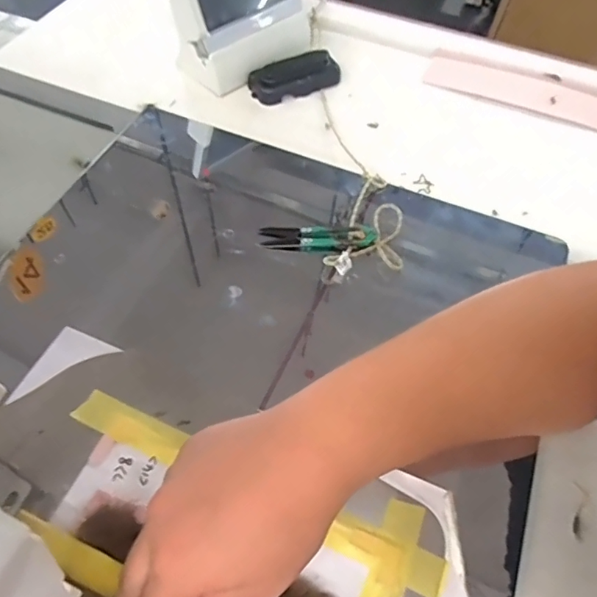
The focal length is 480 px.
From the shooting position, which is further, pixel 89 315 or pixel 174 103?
pixel 174 103

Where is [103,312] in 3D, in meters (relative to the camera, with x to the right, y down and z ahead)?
(-0.161, 0.011, 0.392)

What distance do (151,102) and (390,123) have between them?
0.278 metres

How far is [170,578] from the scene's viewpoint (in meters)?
0.223

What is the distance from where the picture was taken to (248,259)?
0.419 m

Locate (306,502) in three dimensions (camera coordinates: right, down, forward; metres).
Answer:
(0.004, 0.100, 0.233)

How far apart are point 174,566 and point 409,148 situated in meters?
0.452

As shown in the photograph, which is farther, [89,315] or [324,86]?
[324,86]

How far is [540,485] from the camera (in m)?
0.345

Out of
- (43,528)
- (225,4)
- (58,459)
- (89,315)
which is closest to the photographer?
(43,528)

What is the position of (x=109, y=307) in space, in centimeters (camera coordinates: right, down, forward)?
(-15.7, 0.8, 39.5)

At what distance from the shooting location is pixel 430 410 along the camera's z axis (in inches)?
10.33

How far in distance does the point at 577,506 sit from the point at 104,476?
33.2cm

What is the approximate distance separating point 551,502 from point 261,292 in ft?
0.874

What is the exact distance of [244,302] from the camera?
1.303 feet

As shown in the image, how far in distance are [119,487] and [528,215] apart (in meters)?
0.441

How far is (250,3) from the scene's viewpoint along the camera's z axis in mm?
534

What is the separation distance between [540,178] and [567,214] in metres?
0.050

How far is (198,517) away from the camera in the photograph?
0.740ft

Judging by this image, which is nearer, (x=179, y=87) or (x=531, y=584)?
(x=531, y=584)

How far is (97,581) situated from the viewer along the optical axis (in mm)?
281

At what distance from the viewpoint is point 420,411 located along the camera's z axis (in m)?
0.260

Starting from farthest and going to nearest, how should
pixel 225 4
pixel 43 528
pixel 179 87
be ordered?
1. pixel 179 87
2. pixel 225 4
3. pixel 43 528
